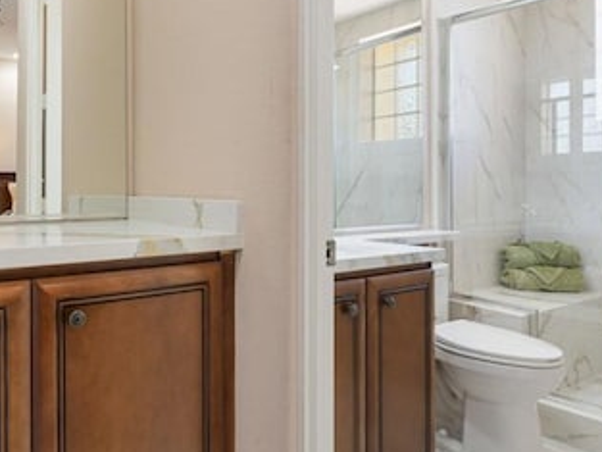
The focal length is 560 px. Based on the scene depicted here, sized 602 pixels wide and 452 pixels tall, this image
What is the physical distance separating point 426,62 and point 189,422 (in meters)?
2.27

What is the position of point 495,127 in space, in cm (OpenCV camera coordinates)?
(107, -56, 327)

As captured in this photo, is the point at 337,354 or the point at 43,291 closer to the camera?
the point at 43,291

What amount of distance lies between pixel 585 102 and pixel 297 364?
106 inches

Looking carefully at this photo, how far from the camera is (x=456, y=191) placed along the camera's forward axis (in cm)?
303

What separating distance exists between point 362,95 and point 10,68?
1.90 meters

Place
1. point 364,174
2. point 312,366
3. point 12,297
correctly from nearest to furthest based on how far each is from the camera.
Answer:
point 12,297 < point 312,366 < point 364,174

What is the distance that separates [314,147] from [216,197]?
0.35 meters

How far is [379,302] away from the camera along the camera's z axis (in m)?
1.77

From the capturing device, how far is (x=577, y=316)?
120 inches

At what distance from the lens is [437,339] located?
2.37 m

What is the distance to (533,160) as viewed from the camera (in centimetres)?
339

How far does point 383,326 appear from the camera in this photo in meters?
1.79

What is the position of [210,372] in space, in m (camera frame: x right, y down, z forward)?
(-0.23, 0.35, 1.35)

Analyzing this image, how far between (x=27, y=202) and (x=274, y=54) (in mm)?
925

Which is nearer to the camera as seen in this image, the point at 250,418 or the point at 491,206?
the point at 250,418

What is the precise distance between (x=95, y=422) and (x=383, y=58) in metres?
2.45

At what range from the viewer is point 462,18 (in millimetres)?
2974

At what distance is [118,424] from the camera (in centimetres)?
119

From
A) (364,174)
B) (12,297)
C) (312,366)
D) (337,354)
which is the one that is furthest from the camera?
(364,174)

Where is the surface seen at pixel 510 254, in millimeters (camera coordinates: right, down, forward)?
(1142, 152, 3292)

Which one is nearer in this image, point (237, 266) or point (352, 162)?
point (237, 266)

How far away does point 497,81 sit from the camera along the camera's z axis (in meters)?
3.27
